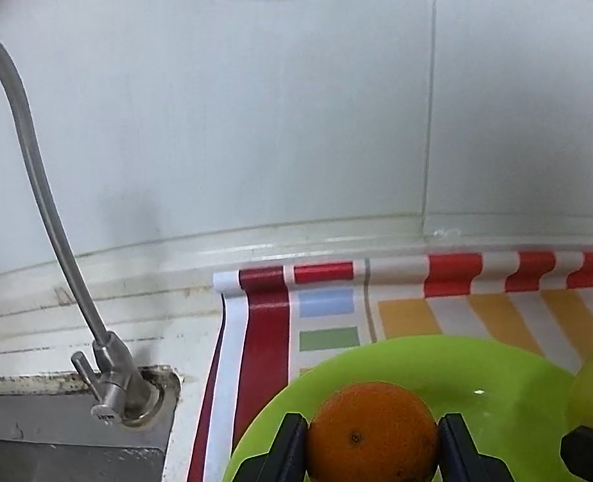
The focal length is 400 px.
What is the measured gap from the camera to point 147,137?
0.855 ft

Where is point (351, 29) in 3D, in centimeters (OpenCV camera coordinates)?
(2.8, -13.7, 22.6)

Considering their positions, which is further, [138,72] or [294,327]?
[294,327]

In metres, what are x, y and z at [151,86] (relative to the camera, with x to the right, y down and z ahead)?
(-0.101, -0.108, 0.244)

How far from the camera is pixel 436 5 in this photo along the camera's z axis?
213mm

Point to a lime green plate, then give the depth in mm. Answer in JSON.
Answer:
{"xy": [506, 395], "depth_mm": 185}

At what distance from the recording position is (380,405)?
3.93 inches

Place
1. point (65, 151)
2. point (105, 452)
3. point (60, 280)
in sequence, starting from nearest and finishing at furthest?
point (105, 452) < point (65, 151) < point (60, 280)

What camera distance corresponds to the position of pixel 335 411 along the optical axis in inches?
4.02

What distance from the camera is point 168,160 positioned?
0.27m

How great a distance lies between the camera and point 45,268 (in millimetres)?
306

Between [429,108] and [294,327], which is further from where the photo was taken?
[294,327]

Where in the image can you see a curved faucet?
(37, 176)

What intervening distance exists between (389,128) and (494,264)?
0.13 m

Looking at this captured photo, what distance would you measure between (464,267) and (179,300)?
22.1cm

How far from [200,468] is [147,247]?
0.576ft

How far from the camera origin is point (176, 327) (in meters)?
0.30

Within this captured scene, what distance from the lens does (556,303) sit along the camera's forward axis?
26.8cm

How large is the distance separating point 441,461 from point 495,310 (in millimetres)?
209
